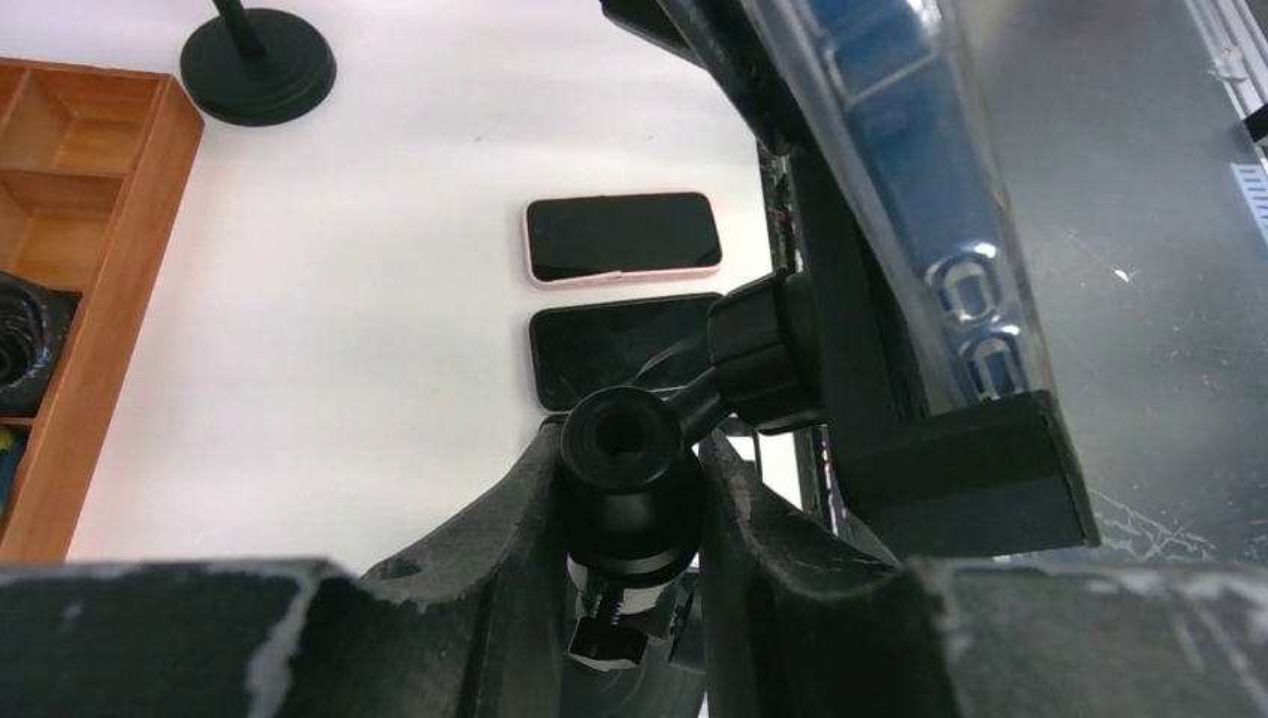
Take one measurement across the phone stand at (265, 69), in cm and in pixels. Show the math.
True span ~ 11.3 cm
Endpoints: (184, 49), (330, 86)
Apparent span = sqrt((330 - 184)**2 + (86 - 49)**2) = 151 px
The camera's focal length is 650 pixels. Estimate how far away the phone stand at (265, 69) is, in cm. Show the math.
Depth = focal length * true span / apparent span = 650 * 11.3 / 151 = 48.6 cm
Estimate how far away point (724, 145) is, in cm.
55.6
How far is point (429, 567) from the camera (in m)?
0.073
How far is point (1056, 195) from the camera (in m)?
0.586
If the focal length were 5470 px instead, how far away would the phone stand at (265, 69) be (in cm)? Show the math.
Depth = focal length * true span / apparent span = 5470 * 11.3 / 151 = 409.3 cm
